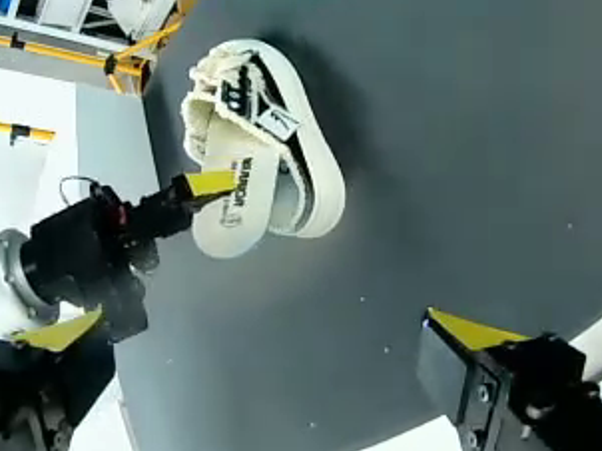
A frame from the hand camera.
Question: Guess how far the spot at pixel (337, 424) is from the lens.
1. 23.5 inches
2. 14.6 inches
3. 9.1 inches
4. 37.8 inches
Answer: 2.

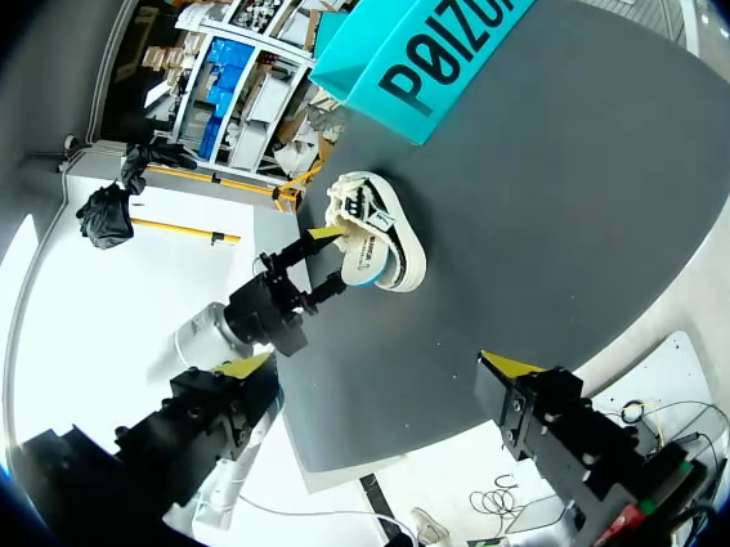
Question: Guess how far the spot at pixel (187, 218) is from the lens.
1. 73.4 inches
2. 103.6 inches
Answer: 1.

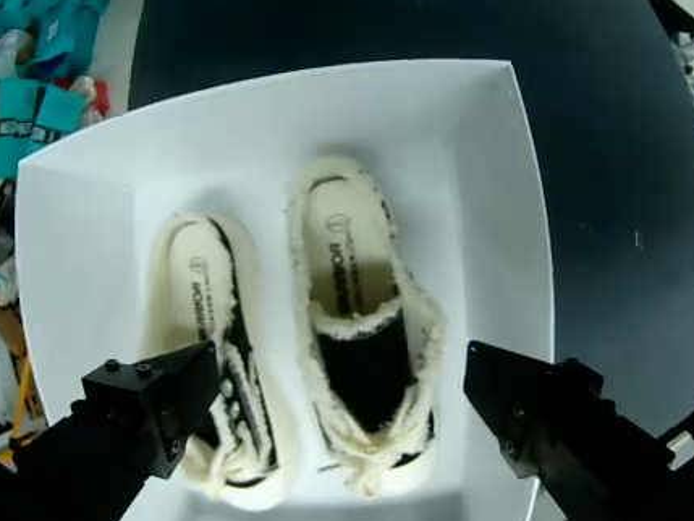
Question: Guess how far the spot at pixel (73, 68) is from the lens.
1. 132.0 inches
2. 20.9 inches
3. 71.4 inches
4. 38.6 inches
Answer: 4.

